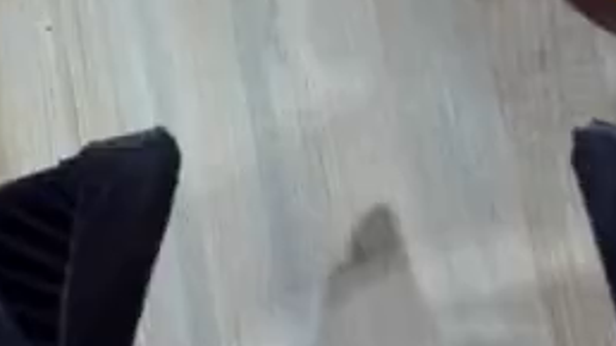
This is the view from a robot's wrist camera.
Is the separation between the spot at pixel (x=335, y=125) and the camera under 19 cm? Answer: nope
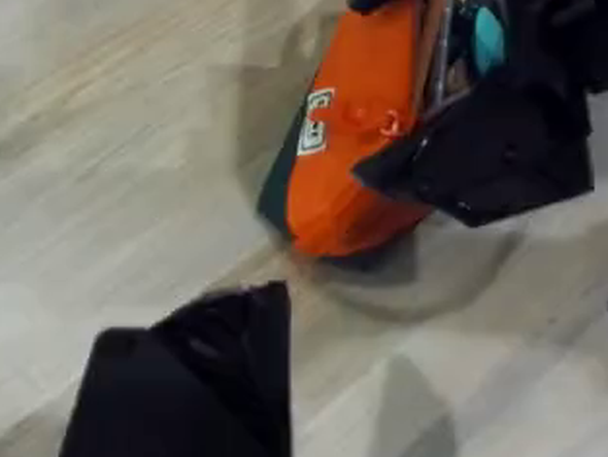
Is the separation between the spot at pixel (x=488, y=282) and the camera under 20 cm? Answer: nope
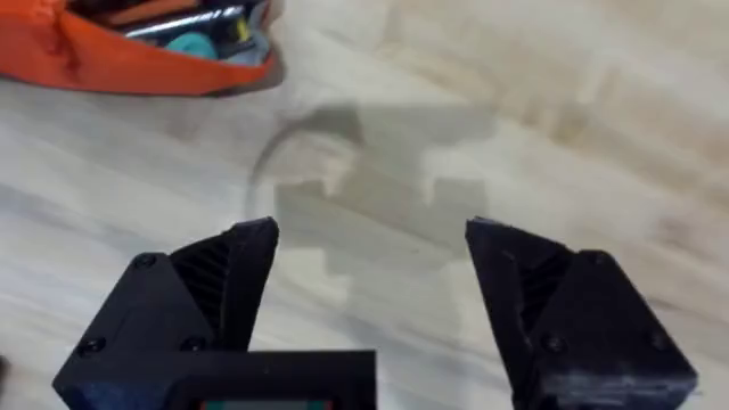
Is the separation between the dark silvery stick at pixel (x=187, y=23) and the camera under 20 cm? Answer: nope
